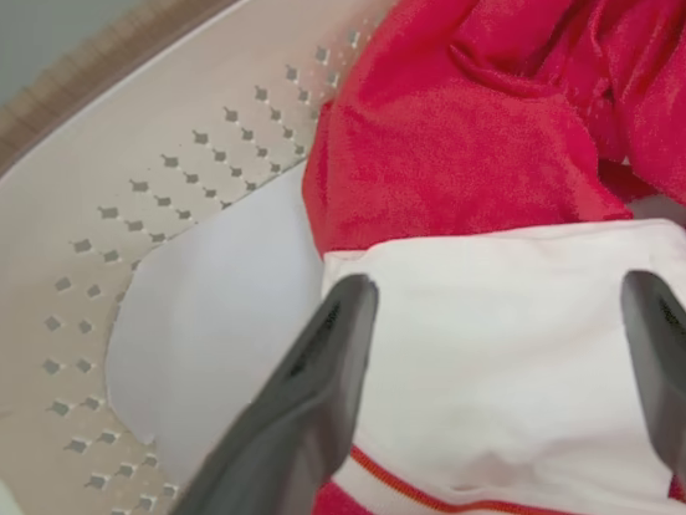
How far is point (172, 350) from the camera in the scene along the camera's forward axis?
25.5cm

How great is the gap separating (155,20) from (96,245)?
0.08 m

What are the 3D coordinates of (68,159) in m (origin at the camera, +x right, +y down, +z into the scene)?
(-0.079, -0.029, 0.201)

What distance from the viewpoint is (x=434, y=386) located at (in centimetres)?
18.3

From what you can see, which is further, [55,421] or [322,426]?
[55,421]

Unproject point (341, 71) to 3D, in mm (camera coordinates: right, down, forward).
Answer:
(0, -71, 235)

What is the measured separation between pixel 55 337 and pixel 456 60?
6.14 inches

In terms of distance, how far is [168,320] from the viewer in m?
0.26

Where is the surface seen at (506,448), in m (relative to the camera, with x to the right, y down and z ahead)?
(0.048, 0.056, 0.174)

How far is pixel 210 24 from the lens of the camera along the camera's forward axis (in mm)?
192

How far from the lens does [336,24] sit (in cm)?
21.6

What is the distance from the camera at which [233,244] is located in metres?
0.27

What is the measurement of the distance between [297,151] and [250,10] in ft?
0.26

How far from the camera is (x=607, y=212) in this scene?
0.18m

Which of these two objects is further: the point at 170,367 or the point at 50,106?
the point at 170,367

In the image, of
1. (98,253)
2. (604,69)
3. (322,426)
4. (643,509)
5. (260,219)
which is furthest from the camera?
(260,219)

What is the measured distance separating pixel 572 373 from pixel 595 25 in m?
0.12

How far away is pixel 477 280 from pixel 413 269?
2.0 centimetres

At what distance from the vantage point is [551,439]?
0.558ft

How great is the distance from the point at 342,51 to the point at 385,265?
87mm

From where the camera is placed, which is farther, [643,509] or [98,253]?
[98,253]

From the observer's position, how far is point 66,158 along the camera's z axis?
20.0 cm

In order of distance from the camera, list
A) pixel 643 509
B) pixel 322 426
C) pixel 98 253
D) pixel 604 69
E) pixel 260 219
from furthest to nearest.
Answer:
pixel 260 219 > pixel 98 253 > pixel 604 69 > pixel 643 509 > pixel 322 426
